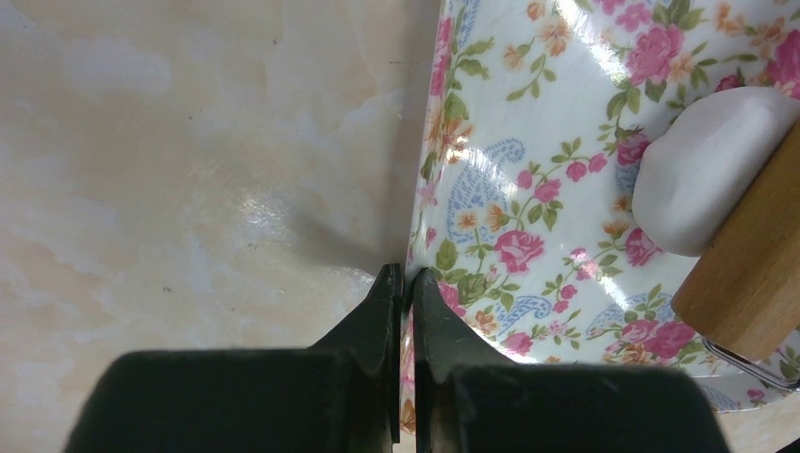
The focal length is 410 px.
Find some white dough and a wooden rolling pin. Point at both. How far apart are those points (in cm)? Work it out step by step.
White dough: at (704, 160), depth ≈ 12.4 cm
Wooden rolling pin: at (737, 296), depth ≈ 12.3 cm
Gap in the image plane ≈ 4.3 cm
Depth gap = 12.4 − 12.3 = 0.1 cm
Straight-line distance = √(gap in the image plane² + depth gap²) = √(4.3² + 0.1²) = 4.3 cm
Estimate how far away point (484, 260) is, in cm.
15.2
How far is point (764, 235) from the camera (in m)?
0.118
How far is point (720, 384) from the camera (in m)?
0.211
